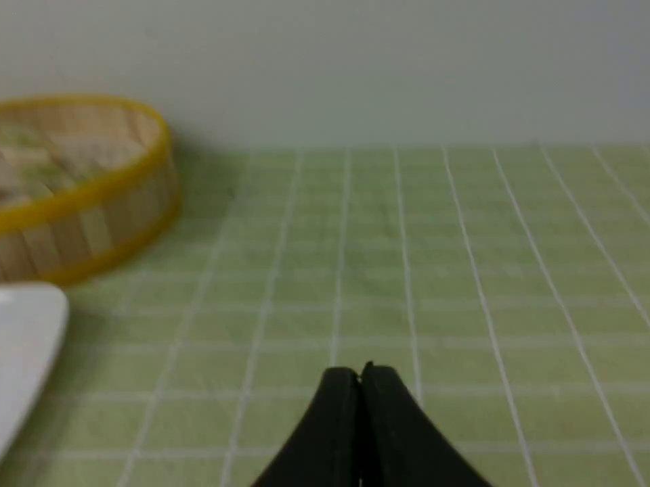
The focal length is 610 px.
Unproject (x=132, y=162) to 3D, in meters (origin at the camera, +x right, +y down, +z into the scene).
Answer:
(-0.138, -0.058, 0.447)

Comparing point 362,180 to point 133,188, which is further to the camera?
point 362,180

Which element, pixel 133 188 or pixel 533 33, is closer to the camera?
pixel 133 188

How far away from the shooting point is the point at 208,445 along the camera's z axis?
304 millimetres

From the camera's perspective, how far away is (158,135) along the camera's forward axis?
515 mm

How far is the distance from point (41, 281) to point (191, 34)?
27.3 centimetres

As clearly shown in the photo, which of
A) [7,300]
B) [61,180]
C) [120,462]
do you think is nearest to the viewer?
[120,462]

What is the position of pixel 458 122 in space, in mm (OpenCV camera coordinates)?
(130, -118, 596)

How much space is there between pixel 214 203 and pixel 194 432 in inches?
10.06

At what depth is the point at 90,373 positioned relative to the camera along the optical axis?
0.355 metres

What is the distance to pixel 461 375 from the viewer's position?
13.18 inches

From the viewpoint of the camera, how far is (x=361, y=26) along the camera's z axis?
0.553 metres

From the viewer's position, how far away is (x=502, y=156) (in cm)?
58.3

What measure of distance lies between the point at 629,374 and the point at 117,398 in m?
0.277

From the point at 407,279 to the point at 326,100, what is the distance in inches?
9.68

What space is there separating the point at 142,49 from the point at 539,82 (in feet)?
1.215

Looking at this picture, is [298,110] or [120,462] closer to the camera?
[120,462]

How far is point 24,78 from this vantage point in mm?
610

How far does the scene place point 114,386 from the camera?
13.56 inches

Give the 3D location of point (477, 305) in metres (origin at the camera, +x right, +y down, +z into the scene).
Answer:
(0.097, 0.039, 0.388)

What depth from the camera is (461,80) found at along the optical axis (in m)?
0.572

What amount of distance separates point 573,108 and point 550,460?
0.396m

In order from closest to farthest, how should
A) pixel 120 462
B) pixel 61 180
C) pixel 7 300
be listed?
pixel 120 462 → pixel 7 300 → pixel 61 180
